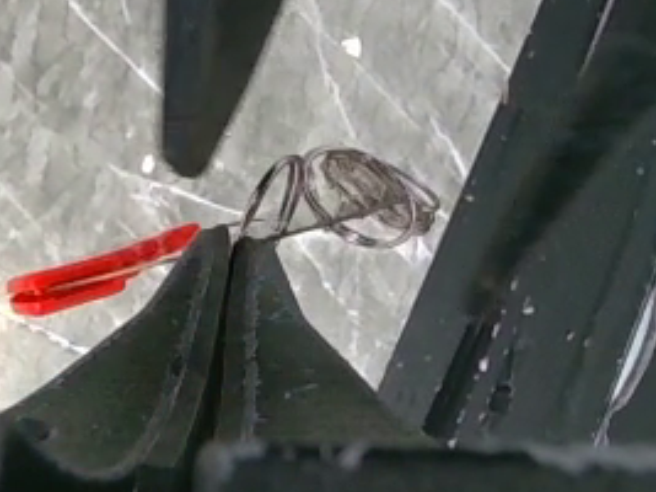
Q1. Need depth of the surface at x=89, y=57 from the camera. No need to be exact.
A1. Approx. 42 centimeters.

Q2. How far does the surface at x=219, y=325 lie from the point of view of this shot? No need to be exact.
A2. Approx. 11 centimeters.

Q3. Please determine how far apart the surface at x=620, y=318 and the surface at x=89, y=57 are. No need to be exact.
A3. Approx. 27 centimeters.

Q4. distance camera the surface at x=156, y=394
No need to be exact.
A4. Approx. 9 centimeters.

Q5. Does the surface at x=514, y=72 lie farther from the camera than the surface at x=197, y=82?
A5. Yep.

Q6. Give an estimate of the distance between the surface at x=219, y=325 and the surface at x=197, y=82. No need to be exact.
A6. Approx. 4 centimeters.

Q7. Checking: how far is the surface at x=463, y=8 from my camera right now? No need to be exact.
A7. Approx. 44 centimeters.

